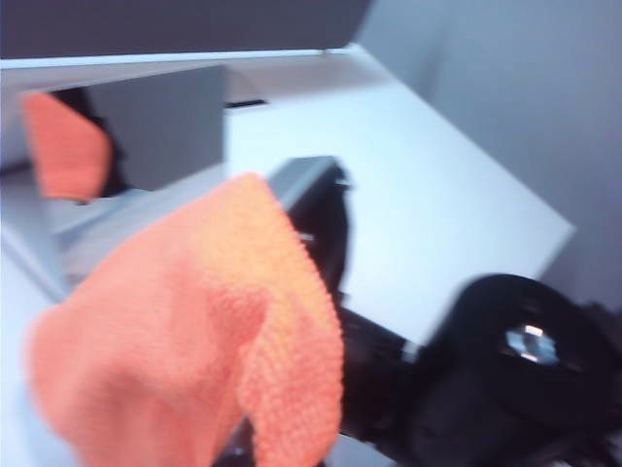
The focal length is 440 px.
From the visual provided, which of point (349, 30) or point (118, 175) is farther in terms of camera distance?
point (349, 30)

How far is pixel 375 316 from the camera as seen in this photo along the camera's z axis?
1.988 ft

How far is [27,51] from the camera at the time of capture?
1.998ft

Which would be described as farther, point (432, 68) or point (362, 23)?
point (432, 68)

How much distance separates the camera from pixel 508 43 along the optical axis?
3.861ft

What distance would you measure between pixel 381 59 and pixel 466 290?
4.683ft

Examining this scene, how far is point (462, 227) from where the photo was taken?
85.5cm

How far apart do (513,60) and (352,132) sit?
57.0 centimetres

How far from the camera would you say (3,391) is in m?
0.372

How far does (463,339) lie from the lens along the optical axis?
16.0cm

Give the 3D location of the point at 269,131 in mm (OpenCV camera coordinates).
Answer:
(-90, -186, 798)

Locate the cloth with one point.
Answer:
[184, 331]

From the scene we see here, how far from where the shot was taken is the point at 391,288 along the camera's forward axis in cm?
65.7

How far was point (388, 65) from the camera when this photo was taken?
1451 millimetres

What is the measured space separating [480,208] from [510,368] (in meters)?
0.832

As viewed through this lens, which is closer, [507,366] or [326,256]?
[507,366]

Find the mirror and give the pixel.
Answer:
(160, 126)

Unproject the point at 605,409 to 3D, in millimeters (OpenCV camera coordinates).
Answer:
(99, 60, 152)

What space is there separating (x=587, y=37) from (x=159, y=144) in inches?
42.19
